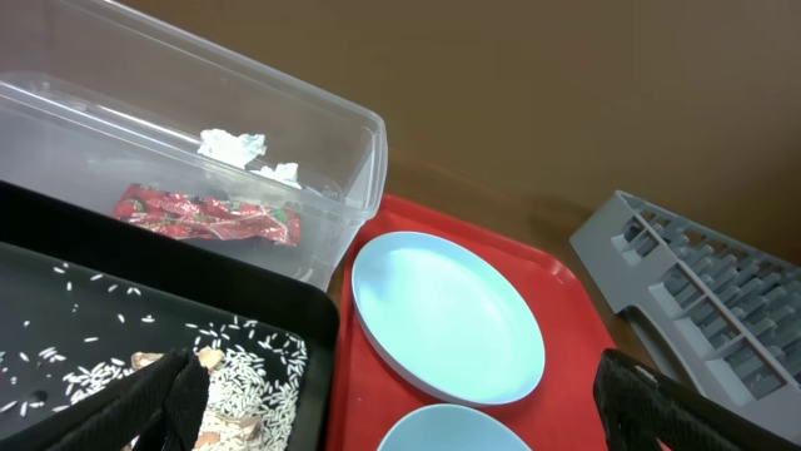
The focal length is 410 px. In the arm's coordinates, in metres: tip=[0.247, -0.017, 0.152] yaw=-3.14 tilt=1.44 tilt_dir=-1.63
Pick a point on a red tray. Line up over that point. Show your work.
Red tray: at (552, 419)
Spot straight below the gripper: below the image
Gap right in the image: about 0.208 m
Gap up in the image: about 0.124 m
Image right, in the arm's axes = (cos(yaw), sin(yaw)) = (cos(-3.14), sin(-3.14)) = (-1.000, -0.002)
Image up, in the arm's axes = (-sin(yaw), cos(yaw)) = (0.002, -1.000)
Move = gap right * image right + gap up * image up = 0.208 * (-1.000, -0.002) + 0.124 * (0.002, -1.000) = (-0.208, -0.124) m
New position = tip + move = (0.247, -0.017) + (-0.208, -0.124) = (0.039, -0.141) m
Length of the move = sqrt((-0.208)^2 + (-0.124)^2) = 0.242 m
Already lined up (within 0.02 m)? 0.242 >= 0.02, so no
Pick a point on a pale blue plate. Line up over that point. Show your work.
Pale blue plate: at (448, 323)
Spot straight below the gripper: below the image
Gap right in the image: about 0.118 m
Gap up in the image: about 0.191 m
Image right, in the arm's axes = (cos(yaw), sin(yaw)) = (cos(-3.14), sin(-3.14)) = (-1.000, -0.002)
Image up, in the arm's axes = (-sin(yaw), cos(yaw)) = (0.002, -1.000)
Move = gap right * image right + gap up * image up = 0.118 * (-1.000, -0.002) + 0.191 * (0.002, -1.000) = (-0.118, -0.191) m
New position = tip + move = (0.247, -0.017) + (-0.118, -0.191) = (0.129, -0.208) m
Length of the move = sqrt((-0.118)^2 + (-0.191)^2) = 0.225 m
Already lined up (within 0.02 m)? 0.225 >= 0.02, so no
